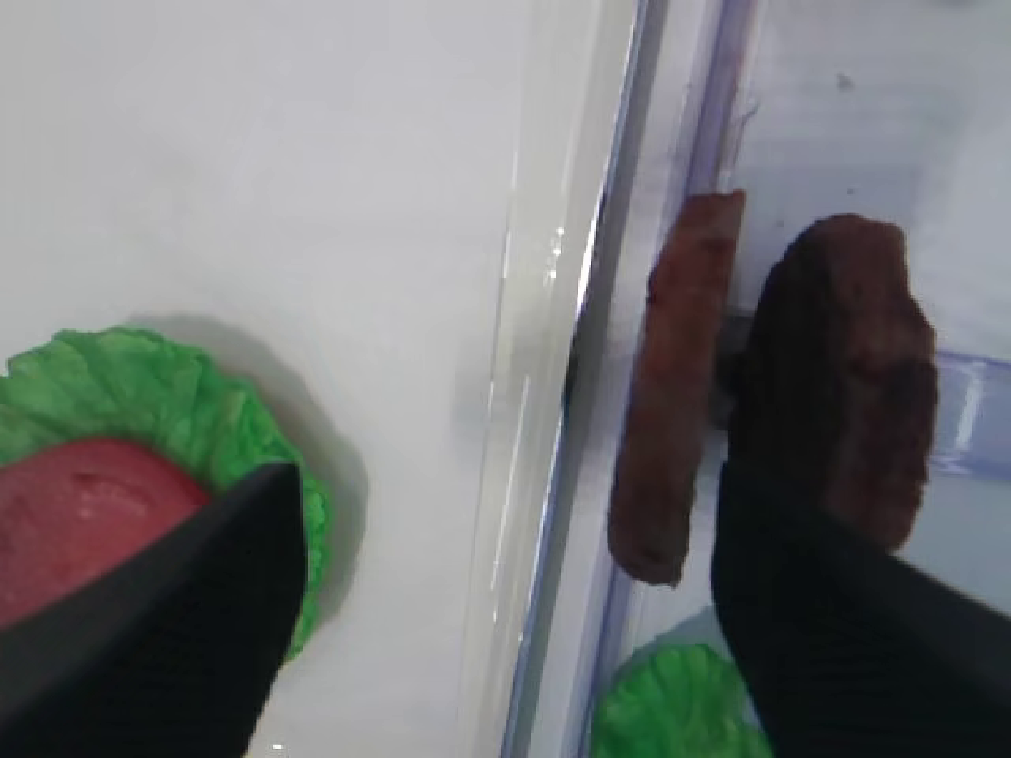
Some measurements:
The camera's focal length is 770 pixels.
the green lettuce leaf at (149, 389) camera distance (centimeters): 21.9
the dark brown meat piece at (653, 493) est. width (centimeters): 1.4
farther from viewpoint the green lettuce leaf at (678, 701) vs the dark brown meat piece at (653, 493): green lettuce leaf
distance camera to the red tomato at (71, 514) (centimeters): 21.7
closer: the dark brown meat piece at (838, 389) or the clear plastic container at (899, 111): dark brown meat piece
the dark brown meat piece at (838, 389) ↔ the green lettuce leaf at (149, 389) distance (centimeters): 18.0
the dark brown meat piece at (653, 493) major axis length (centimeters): 8.0
